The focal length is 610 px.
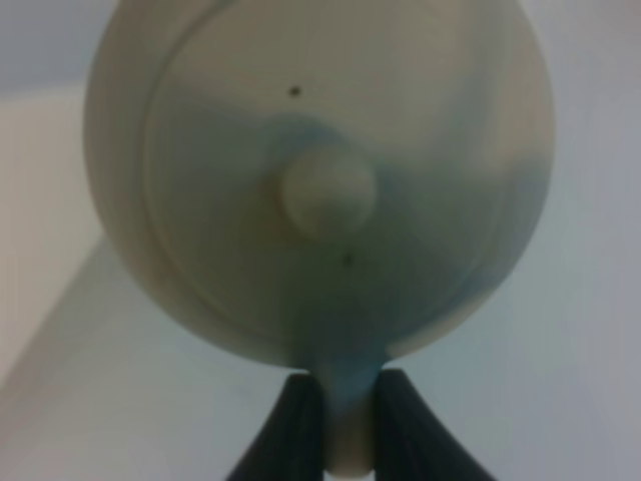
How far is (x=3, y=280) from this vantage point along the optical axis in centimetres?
29.1

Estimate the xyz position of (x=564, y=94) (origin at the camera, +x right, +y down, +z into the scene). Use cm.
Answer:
(11.2, -6.8, 28.5)

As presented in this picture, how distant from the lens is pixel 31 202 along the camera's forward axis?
0.267 m

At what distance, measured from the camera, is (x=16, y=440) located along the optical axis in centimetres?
37.2

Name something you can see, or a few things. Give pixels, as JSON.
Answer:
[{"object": "handle", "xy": [351, 446]}]

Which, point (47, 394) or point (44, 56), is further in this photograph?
point (47, 394)

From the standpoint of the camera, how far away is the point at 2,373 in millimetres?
356

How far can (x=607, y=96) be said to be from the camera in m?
0.281

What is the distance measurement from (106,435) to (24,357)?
66mm

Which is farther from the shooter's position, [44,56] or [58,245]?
[58,245]

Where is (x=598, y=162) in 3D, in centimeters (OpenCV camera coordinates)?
(12.9, -3.7, 28.9)

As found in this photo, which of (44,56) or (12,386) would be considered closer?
(44,56)

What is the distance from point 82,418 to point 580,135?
313 mm

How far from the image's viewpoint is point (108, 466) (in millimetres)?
367

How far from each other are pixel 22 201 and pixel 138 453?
0.578 ft

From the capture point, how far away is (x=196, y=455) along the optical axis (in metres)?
0.370

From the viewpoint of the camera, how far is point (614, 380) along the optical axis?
0.329m

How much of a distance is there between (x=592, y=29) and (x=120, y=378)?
12.01 inches
